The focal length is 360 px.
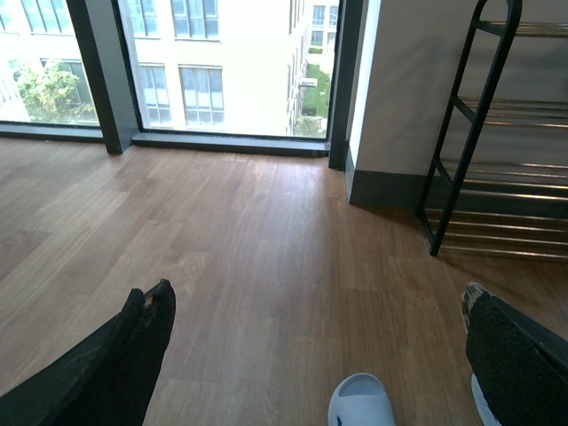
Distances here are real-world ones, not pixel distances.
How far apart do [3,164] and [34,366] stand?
100.6cm

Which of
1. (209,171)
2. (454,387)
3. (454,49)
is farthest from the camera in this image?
(209,171)

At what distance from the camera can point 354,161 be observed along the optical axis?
1040 mm

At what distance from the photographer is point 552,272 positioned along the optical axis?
0.83 m

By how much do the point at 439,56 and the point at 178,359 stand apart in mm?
843

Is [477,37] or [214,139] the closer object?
[477,37]

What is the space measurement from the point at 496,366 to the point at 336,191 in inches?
42.54

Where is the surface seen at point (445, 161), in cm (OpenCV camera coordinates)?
(43.4, -15.3, 94.9)

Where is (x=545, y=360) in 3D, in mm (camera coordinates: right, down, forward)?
(52, 29, 70)

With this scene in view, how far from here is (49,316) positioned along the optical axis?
2.314ft

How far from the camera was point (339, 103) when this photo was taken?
117.3 cm

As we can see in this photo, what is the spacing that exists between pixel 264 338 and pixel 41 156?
1226mm

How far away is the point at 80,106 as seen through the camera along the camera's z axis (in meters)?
1.58

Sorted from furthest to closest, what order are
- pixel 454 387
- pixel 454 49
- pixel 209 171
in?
pixel 209 171
pixel 454 49
pixel 454 387

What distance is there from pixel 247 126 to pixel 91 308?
103.8 cm

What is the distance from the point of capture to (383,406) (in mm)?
512

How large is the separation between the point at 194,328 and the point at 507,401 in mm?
659

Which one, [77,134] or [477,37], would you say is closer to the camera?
[477,37]

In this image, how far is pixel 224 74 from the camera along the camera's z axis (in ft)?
4.71

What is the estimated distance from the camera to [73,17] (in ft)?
3.82

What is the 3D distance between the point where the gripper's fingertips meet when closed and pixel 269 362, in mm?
571

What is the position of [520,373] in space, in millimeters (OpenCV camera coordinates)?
(51, 34, 76)

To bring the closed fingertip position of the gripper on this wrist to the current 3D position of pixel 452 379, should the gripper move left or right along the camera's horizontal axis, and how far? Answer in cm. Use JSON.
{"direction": "right", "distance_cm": 27.8}

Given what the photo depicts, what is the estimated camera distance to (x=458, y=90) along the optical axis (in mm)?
823

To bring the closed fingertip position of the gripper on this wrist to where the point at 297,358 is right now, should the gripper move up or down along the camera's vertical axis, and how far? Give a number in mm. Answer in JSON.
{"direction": "down", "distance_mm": 228}

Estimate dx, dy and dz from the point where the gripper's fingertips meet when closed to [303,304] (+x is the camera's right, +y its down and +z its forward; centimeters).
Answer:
(3.2, 15.8, 63.0)
